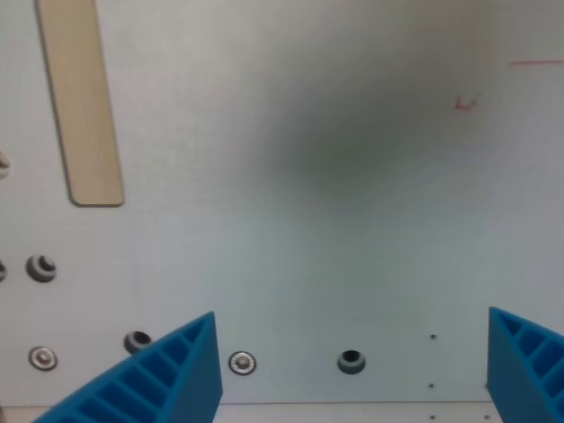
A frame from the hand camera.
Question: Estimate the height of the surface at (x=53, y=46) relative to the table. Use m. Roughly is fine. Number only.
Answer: 0.00

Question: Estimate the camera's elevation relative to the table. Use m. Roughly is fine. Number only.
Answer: 0.38

